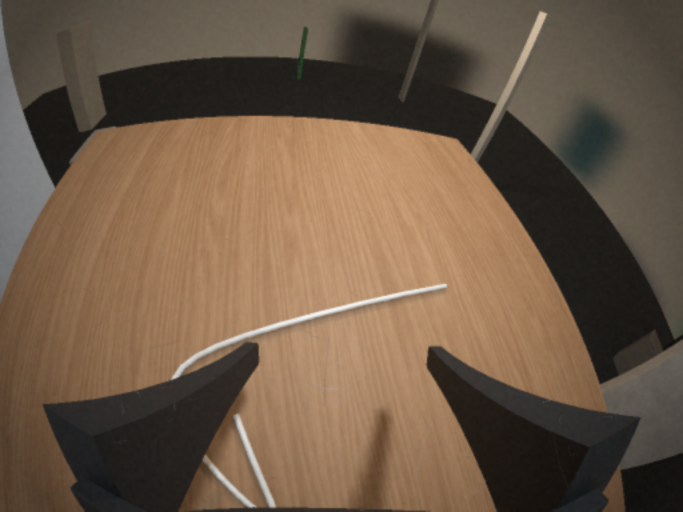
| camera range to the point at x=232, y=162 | 12 inches |
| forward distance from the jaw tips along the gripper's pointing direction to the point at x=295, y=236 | 4 inches |
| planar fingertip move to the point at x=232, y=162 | 5 inches to the left / 6 inches up |
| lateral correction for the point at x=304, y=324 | left |
